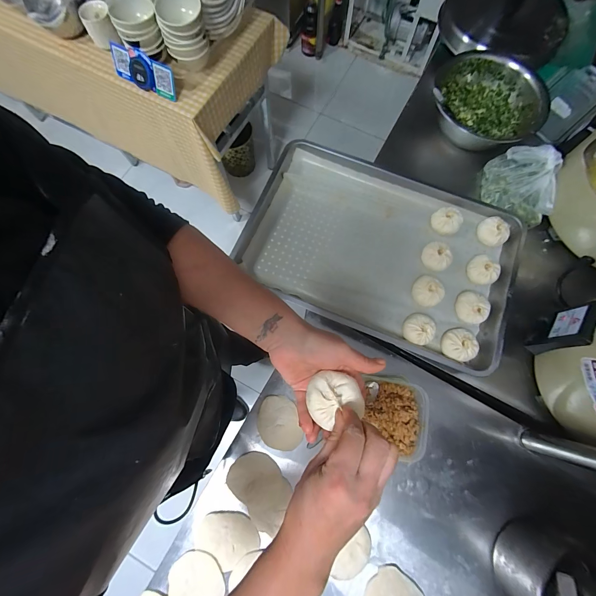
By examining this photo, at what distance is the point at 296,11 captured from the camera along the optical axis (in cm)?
186.9

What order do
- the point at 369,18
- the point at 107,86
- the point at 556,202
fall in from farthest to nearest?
the point at 369,18 → the point at 107,86 → the point at 556,202

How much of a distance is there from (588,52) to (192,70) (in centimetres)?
117.7

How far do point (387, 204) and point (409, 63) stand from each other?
179.1 centimetres

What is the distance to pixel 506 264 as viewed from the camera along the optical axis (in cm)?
66.4

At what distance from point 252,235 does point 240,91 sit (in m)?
0.695

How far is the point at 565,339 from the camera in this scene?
1.653 feet

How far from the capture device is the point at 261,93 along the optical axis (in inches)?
46.93

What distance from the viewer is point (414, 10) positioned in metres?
1.633

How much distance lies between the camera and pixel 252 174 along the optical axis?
1621mm

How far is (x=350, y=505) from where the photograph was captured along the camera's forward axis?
239 millimetres

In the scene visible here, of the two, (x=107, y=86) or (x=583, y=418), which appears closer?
(x=583, y=418)

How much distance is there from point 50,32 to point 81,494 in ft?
4.597

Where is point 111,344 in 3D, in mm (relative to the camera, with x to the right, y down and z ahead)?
(-149, 37, 230)

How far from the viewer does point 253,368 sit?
1.339 meters

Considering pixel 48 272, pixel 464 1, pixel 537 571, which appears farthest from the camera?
pixel 464 1

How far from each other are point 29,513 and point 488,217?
0.856 metres

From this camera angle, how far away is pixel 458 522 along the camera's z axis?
1.772 feet

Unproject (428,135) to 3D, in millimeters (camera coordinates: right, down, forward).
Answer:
(366, -454, 803)

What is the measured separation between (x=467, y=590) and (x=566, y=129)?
1118mm

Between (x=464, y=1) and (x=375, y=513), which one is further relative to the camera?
(x=464, y=1)

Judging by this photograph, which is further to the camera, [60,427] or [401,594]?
[401,594]

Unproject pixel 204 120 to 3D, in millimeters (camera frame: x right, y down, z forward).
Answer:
(-306, -583, 941)
